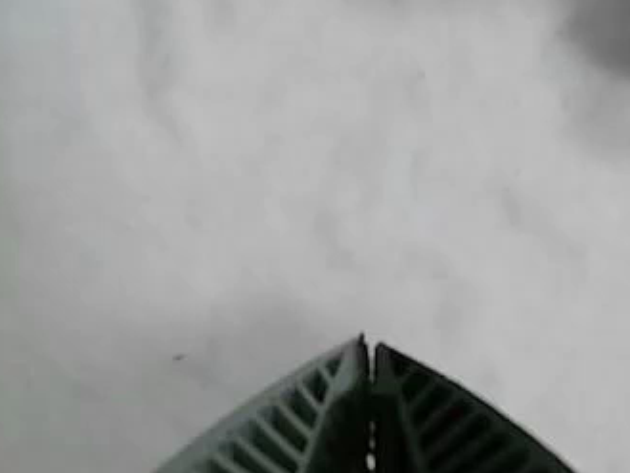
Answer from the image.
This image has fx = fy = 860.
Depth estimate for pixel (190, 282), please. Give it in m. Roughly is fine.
0.15
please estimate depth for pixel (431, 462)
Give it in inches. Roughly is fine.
4
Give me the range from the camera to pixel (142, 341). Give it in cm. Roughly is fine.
15
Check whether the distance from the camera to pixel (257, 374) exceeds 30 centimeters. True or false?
False
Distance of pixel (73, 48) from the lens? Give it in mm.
157
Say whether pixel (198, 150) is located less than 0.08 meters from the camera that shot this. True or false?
False
